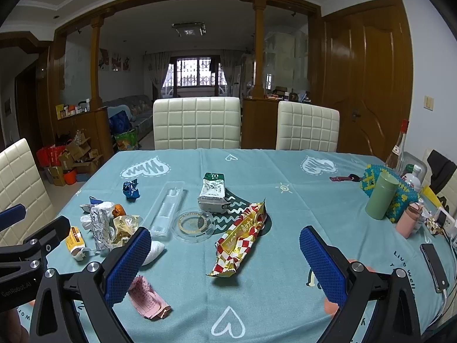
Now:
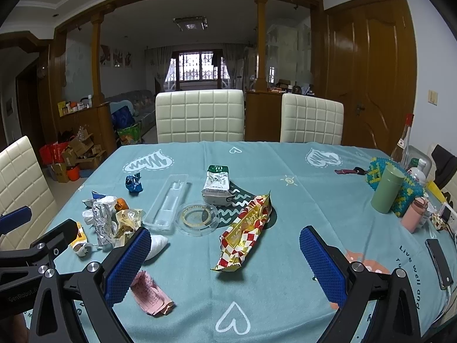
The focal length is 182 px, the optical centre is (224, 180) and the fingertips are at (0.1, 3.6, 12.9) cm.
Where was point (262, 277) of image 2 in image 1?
[256, 283]
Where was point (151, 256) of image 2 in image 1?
[148, 262]
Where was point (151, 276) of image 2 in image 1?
[148, 281]
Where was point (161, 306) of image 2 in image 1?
[158, 310]
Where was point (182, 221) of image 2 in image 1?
[179, 228]
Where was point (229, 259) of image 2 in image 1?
[224, 265]
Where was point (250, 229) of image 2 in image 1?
[245, 236]
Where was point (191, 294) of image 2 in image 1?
[187, 299]
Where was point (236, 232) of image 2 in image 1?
[231, 239]
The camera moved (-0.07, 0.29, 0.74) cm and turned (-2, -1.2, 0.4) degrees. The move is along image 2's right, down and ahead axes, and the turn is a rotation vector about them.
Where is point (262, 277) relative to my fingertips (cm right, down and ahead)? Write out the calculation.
Same point in image 1: (256, 283)
Lens distortion: too large to triangulate
Depth ≈ 23.5 cm
Right of the camera ≈ 5.5 cm
Down from the camera ≈ 14.3 cm
From the fingertips = (right, down, depth) - fingertips = (5.5, 14.3, 23.5) - (0.1, 3.6, 12.9) = (5.4, 10.7, 10.6) cm
Would the fingertips close on that exact spot? no
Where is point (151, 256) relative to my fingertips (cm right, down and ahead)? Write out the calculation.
Same point in image 1: (148, 262)
Lens distortion: too large to triangulate
Depth ≈ 25.1 cm
Right of the camera ≈ -11.5 cm
Down from the camera ≈ 12.0 cm
From the fingertips = (right, down, depth) - fingertips = (-11.5, 12.0, 25.1) - (0.1, 3.6, 12.9) = (-11.6, 8.4, 12.2) cm
Would the fingertips close on that exact spot? no
